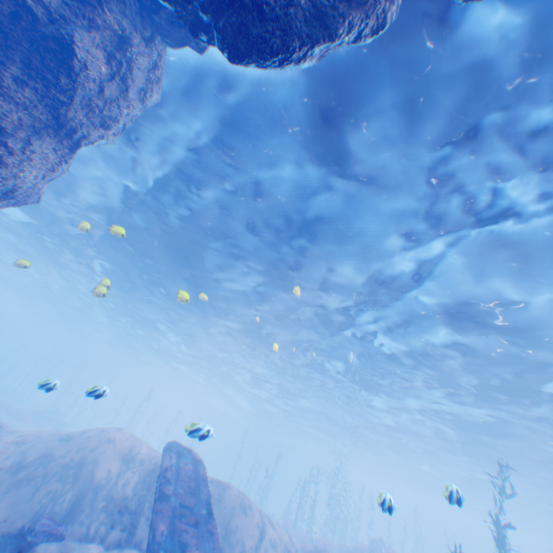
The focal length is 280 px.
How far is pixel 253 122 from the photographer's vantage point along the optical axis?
910cm

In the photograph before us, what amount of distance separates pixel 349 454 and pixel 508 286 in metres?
53.4

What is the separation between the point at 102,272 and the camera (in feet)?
81.7

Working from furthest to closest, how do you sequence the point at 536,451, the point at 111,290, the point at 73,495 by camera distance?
the point at 111,290, the point at 536,451, the point at 73,495

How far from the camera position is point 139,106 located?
26.3 ft

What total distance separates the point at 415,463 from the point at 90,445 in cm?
4275

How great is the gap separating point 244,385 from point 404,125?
38190 mm

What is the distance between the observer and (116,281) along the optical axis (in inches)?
997

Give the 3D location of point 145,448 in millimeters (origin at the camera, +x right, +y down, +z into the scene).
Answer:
(-5474, 7208, 11562)

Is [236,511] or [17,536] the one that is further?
[236,511]

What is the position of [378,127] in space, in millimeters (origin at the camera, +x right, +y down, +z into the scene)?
(2921, -4251, 7887)

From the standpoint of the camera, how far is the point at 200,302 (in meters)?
22.1

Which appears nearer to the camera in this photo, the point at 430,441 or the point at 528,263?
the point at 528,263

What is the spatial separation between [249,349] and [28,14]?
24.5 metres

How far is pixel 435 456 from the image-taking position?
3191cm

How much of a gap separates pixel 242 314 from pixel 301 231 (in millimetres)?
10726

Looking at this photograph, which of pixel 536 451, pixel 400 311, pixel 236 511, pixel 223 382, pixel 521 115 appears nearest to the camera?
pixel 521 115

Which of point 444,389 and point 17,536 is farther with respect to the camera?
point 444,389

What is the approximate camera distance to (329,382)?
25531 millimetres

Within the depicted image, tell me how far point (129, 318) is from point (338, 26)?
36.0 metres

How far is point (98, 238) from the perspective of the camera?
19781 mm

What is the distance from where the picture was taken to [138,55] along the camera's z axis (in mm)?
7059

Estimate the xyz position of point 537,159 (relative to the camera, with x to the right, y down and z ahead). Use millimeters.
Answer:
(6728, -3024, 7141)
